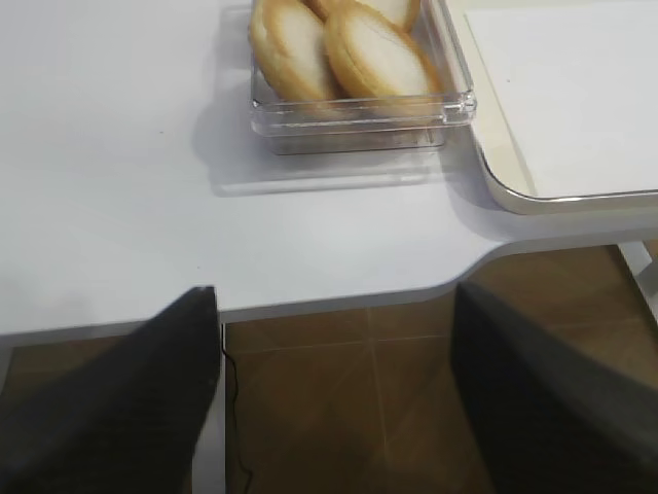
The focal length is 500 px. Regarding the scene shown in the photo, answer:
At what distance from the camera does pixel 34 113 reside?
0.366 m

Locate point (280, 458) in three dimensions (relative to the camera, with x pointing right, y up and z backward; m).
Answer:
(-0.097, -0.457, -0.988)

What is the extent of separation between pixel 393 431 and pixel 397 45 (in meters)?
0.859

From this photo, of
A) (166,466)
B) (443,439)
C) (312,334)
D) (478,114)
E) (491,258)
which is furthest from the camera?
(312,334)

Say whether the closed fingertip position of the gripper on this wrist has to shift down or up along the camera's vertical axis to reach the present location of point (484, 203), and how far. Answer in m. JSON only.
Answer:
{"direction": "up", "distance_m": 0.041}

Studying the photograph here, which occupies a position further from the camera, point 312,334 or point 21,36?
point 312,334

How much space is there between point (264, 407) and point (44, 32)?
32.59 inches

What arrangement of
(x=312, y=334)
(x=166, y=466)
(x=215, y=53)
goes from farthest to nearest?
(x=312, y=334), (x=215, y=53), (x=166, y=466)

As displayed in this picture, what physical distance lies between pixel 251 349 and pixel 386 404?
0.312 metres

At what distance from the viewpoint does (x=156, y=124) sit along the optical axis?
358mm

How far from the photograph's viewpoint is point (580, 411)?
6.6 centimetres

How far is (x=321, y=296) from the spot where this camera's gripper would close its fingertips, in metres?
0.162

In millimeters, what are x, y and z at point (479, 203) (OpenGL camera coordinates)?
(94, 13, -317)

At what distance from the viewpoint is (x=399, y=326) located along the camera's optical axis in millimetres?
1132

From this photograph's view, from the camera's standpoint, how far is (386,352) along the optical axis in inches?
43.33

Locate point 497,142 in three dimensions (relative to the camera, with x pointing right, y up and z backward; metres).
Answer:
(0.113, 0.055, -0.343)

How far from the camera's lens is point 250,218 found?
1.025 ft

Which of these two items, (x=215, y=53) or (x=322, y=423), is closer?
(x=215, y=53)

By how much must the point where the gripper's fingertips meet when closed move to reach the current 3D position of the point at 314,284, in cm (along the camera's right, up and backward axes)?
(-1.0, -0.7, -16.5)

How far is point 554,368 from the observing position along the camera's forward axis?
0.079m

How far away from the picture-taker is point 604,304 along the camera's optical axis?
1.167m

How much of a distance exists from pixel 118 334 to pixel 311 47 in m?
0.206

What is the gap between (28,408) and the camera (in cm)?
6.8

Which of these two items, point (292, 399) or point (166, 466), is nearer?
point (166, 466)

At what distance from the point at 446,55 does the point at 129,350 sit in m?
0.311

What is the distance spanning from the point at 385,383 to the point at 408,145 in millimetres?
824

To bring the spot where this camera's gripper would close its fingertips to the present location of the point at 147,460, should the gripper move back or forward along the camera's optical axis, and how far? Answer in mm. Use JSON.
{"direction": "back", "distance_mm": 42}
